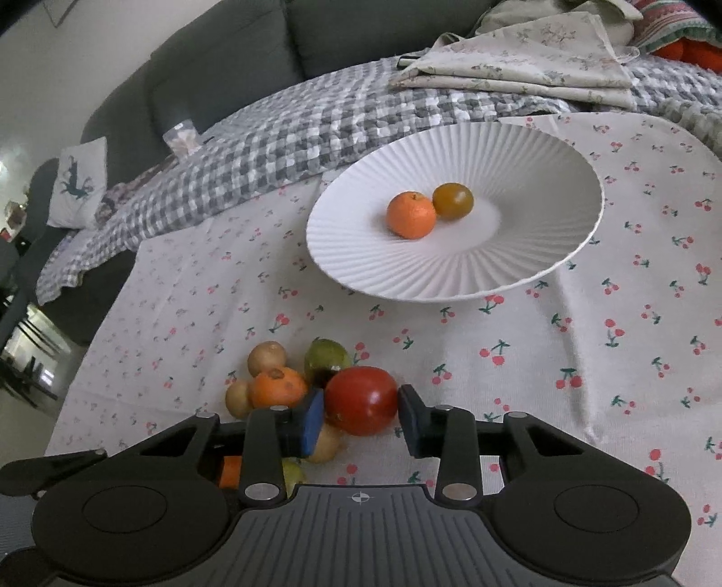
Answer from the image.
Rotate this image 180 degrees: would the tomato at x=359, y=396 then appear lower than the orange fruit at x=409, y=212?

no

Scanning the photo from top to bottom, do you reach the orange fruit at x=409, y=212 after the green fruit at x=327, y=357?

no

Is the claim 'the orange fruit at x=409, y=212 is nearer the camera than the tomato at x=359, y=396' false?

yes

